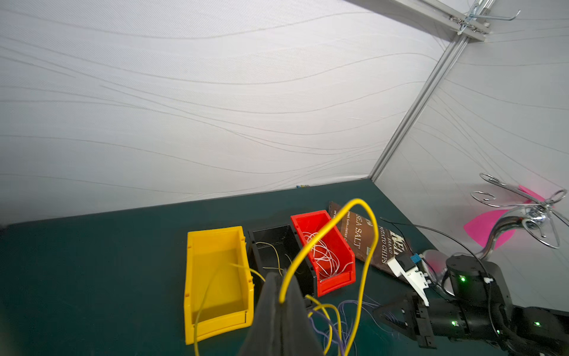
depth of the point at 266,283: 3.4 in
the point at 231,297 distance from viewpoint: 17.0 in
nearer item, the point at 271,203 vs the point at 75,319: the point at 75,319
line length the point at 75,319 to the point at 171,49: 19.1 in
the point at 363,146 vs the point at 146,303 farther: the point at 363,146
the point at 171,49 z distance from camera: 14.7 in
